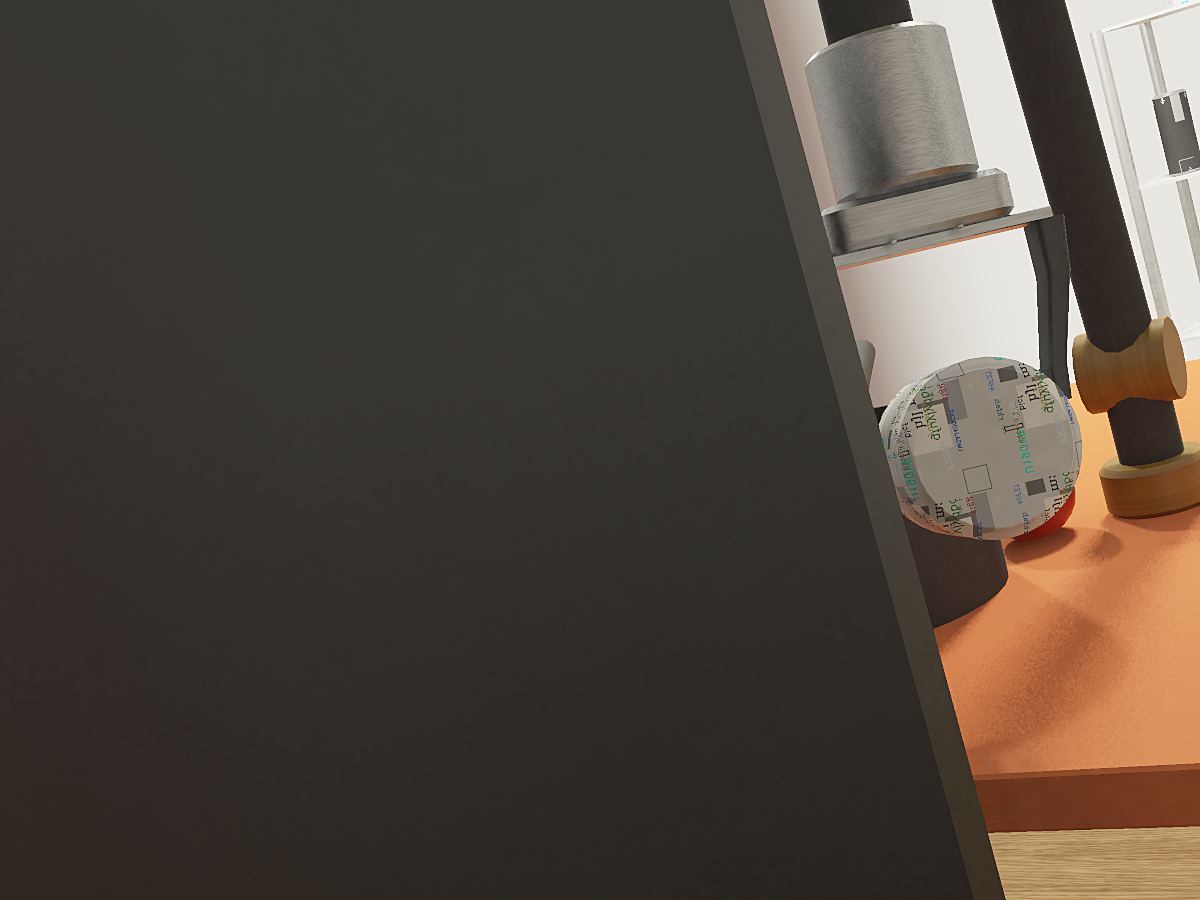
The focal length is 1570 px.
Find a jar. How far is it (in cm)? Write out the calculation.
Pixel: (982, 448)
Endpoints: (961, 361), (1008, 537)
Apparent span = √((1008 - 961)² + (537 - 361)²) = 182 px
Real span ≈ 8.7 cm
Distance = focal length · real span / apparent span = 1570 · 8.7 / 182 = 75.0 cm
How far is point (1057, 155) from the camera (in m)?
1.034
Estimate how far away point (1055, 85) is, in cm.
101.9
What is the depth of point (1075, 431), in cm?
74.8
